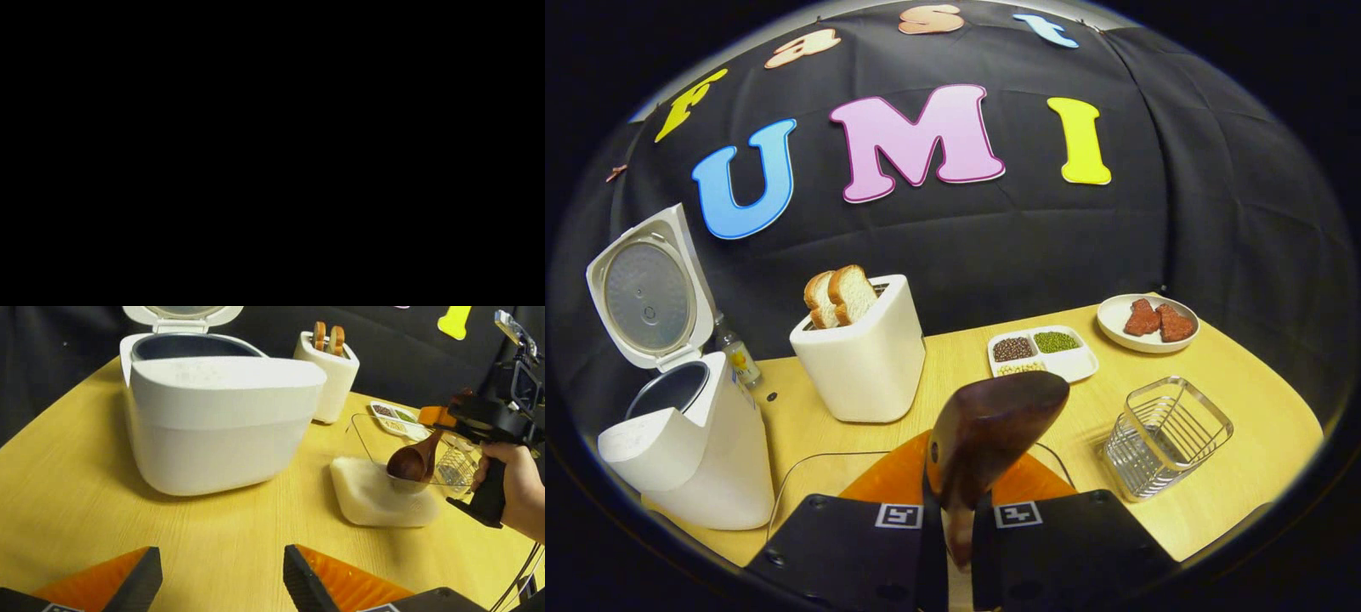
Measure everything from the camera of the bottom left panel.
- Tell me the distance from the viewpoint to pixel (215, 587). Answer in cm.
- 26.6 cm
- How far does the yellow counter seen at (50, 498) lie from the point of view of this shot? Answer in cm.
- 27.5 cm
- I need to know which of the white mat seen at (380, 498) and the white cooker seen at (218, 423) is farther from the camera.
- the white mat
